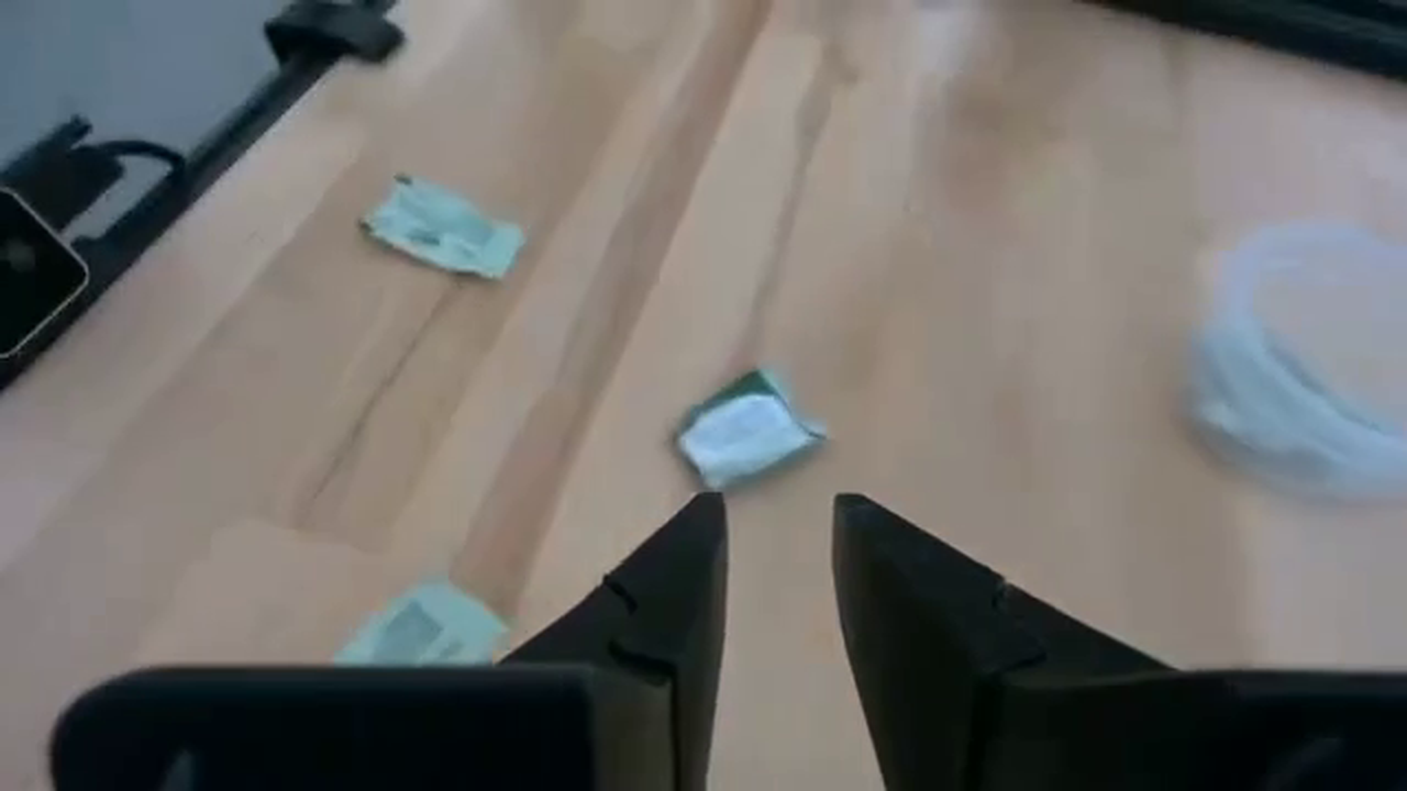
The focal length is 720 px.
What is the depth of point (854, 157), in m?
0.342
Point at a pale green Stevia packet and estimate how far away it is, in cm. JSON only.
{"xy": [744, 436], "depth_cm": 24.7}
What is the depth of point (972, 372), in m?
0.282
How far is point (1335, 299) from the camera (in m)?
0.282
